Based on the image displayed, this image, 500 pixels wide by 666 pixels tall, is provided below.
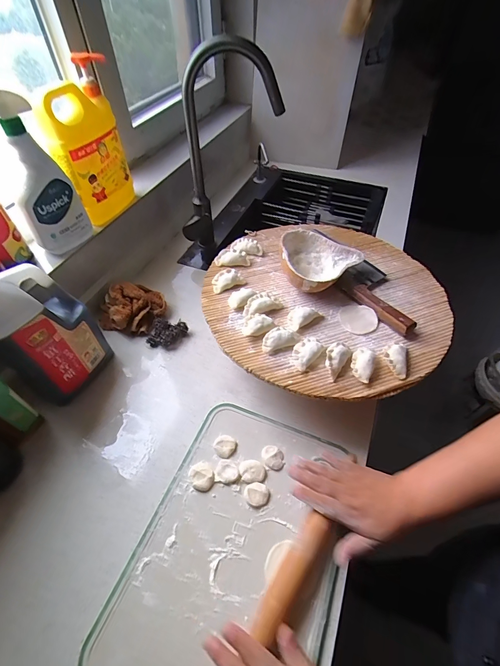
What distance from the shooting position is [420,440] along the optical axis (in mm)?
1281

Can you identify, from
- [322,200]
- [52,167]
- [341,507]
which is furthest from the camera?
[322,200]

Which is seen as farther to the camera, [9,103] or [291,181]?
[291,181]

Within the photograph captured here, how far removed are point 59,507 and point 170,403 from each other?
0.213m

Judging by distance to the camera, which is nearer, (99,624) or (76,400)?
(99,624)

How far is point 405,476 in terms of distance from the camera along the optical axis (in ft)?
1.345

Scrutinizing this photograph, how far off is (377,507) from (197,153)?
2.335ft

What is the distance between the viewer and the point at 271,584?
37.9 centimetres

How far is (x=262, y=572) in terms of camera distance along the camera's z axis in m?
0.415

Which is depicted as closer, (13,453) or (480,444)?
(480,444)

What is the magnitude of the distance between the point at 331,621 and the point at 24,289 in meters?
0.595

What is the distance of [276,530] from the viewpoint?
44.4 cm

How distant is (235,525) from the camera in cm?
44.8

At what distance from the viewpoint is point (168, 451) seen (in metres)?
0.519

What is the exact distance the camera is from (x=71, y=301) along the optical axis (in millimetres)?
538

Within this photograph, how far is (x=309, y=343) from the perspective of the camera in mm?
484

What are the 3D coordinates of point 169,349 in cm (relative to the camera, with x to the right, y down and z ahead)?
(-16.0, 3.2, 64.2)

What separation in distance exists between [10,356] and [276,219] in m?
0.856

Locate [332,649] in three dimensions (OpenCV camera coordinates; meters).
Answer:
(0.094, 0.366, 0.374)

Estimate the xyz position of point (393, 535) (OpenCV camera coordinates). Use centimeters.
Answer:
(17.1, 24.2, 38.7)

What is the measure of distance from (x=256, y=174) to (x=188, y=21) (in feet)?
1.650

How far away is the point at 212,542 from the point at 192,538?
0.091 feet

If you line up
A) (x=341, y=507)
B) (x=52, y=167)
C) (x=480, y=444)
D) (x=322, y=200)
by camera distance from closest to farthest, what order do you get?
(x=480, y=444) < (x=341, y=507) < (x=52, y=167) < (x=322, y=200)
